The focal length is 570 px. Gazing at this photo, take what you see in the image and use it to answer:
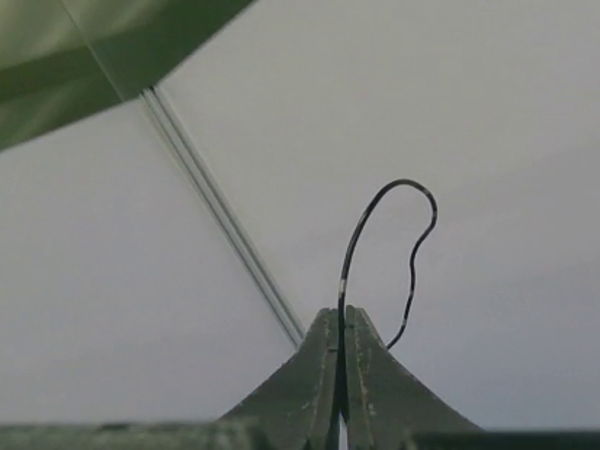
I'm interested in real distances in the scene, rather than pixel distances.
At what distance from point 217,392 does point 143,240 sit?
306 millimetres

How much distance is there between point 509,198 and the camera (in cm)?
75.2

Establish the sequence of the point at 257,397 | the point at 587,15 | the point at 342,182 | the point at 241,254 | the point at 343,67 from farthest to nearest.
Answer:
the point at 241,254, the point at 342,182, the point at 343,67, the point at 587,15, the point at 257,397

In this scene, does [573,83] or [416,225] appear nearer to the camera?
[573,83]

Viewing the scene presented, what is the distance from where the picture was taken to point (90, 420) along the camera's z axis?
0.892m

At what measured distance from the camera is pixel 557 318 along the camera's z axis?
2.585ft

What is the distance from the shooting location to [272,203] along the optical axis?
3.446 ft

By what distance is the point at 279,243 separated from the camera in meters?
1.089

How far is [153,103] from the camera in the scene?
3.474ft

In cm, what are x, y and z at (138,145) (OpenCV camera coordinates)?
(-28.5, -14.0, 104.1)

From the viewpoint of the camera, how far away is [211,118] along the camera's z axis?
104.5cm

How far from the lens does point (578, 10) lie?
1.984ft

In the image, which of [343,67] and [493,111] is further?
[343,67]

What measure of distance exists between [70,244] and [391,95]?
557 millimetres

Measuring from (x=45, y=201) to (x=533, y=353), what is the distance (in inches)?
31.52

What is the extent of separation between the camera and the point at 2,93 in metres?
3.180

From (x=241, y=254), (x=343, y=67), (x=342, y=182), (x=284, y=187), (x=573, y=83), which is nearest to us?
(x=573, y=83)

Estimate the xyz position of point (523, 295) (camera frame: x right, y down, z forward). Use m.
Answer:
(0.330, 0.104, 0.807)

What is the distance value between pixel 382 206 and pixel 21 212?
55.7 cm

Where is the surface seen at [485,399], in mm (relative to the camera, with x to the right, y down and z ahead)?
(323, 304, 948)

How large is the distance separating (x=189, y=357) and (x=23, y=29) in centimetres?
221.6

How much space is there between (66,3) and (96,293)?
1975mm

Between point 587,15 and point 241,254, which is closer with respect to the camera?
point 587,15
